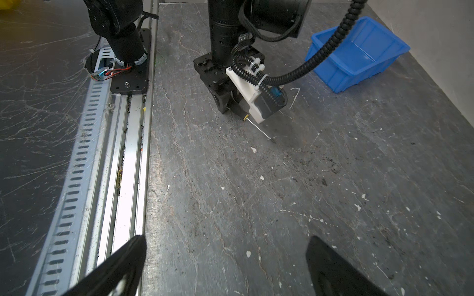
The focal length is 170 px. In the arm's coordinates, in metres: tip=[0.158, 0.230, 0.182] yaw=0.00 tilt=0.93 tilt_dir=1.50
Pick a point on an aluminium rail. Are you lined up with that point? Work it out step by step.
Aluminium rail: pixel (123, 153)
Spot straight below the gripper: (216, 237)
Gap right in the image ≈ -0.172 m
Gap up in the image ≈ 0.129 m
Image right, in the arm's axes = (cos(yaw), sin(yaw)) = (cos(0.00), sin(0.00)) = (1.000, 0.000)
Image up, in the arm's axes = (-sin(yaw), cos(yaw)) = (0.000, 1.000)
Move = gap right · image right + gap up · image up = -0.172 · (1.000, 0.000) + 0.129 · (0.000, 1.000) = (-0.172, 0.129) m
Goal = tip + move = (0.158, 0.230) + (-0.172, 0.129) = (-0.014, 0.359) m
Distance to move = √((-0.172)² + 0.129²) = 0.215 m
Lined up (within 0.02 m)? 0.215 ≥ 0.02, so no
